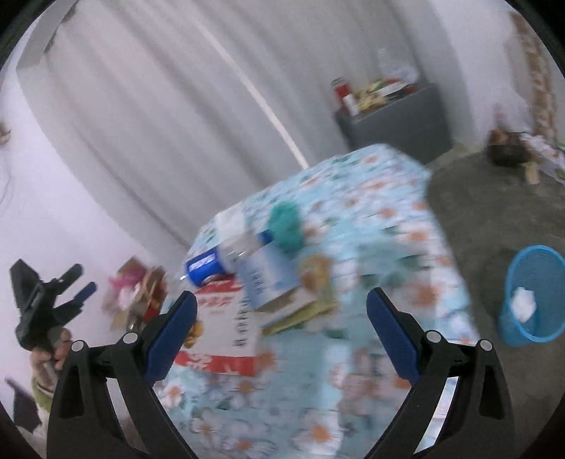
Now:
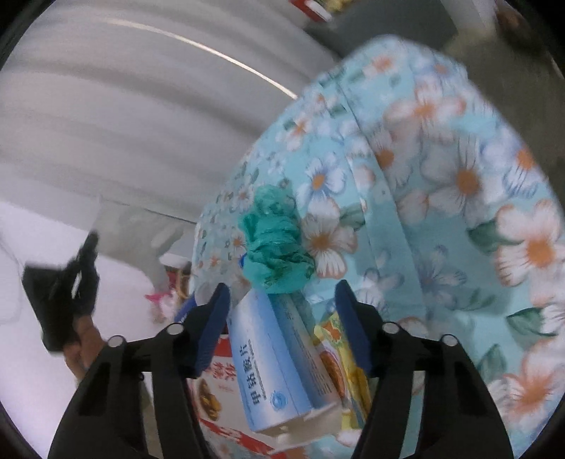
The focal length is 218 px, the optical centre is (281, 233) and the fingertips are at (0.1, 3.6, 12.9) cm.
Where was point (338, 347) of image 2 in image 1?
[314, 268]
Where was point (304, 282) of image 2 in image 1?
[298, 244]
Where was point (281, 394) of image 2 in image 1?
[281, 282]
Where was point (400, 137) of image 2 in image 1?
[362, 194]
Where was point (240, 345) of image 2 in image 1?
[252, 270]
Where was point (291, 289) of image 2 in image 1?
[291, 245]
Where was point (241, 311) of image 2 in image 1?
[255, 256]
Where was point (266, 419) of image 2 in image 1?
[266, 298]
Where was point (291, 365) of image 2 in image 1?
[290, 269]
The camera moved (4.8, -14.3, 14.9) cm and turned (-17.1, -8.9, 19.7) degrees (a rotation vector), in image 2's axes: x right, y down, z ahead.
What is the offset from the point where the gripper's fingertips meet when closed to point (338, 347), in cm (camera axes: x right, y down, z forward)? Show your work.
Same point in image 1: (314, 268)
Lens distortion: too large to triangulate
Estimated depth ≈ 12.7 cm
Right of the camera ≈ 3.8 cm
Down from the camera ≈ 7.5 cm
Offset = (right, down, depth) − fingertips = (3.8, 7.5, 12.7) − (0.1, 3.6, 12.9) = (3.7, 3.9, -0.2) cm
Between the fingers? no
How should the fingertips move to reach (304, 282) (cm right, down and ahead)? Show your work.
Same point in image 1: (298, 244)
Lens distortion: small
With the camera's turn undone = (298, 244) rotated by (17.1, 8.9, -19.7) degrees = (325, 165)
Disparity in y = 165 − 282 = -117 px
Pixels from centre = 165 − 233 = -68 px
Depth = (focal length × move down − pixels from centre × move ahead) ÷ disparity = (218 × (-14.3) − (-68) × 14.9) ÷ (-117) = (-3117.4 − (-1013.2)) ÷ (-117) = -2104.2 ÷ (-117) = 18.0 cm
Right of the camera = (x − centre x) × depth ÷ focal length = (304 − 281) × 18.0 ÷ 218 = 1.9 cm
Down from the camera = (y − centre y) × depth ÷ focal length = (282 − 233) × 18.0 ÷ 218 = 4.0 cm
Offset = (right, down, depth) − fingertips = (1.9, 4.0, 18.0) − (0.1, 3.6, 12.9) = (1.8, 0.4, 5.1) cm
Between the fingers? no
